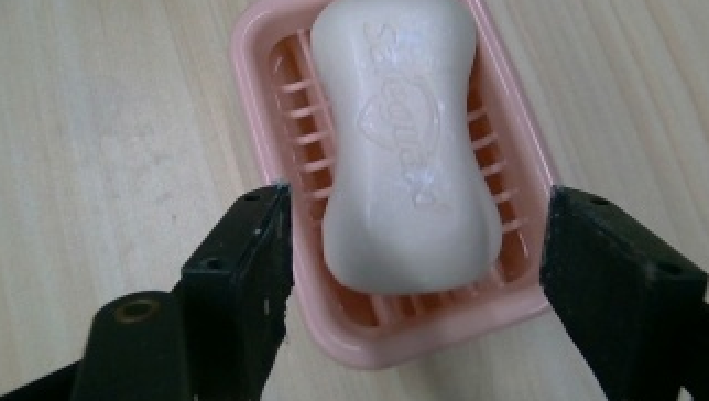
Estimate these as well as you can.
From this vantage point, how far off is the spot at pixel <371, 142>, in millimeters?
130 mm
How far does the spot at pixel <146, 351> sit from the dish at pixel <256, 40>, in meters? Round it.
0.12 m
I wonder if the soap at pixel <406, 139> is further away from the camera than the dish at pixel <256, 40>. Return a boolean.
False
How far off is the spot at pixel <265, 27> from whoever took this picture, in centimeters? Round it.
15 cm
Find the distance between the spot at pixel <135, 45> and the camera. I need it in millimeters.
189 mm
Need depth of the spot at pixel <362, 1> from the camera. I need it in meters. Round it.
0.14 m
